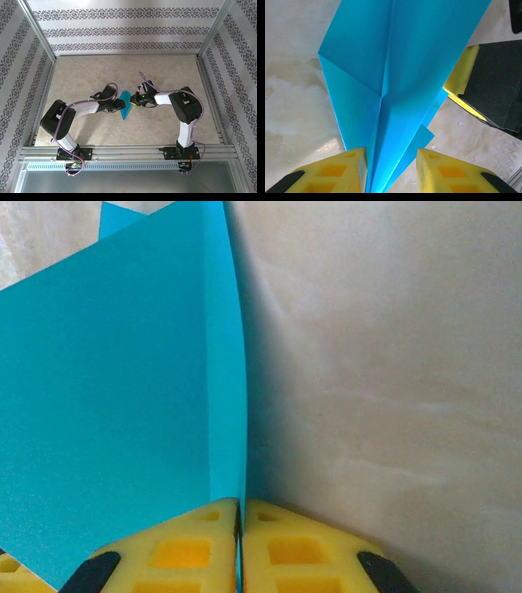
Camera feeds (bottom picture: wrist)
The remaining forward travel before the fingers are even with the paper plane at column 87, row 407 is 0.3 inches.
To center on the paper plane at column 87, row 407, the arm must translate left.
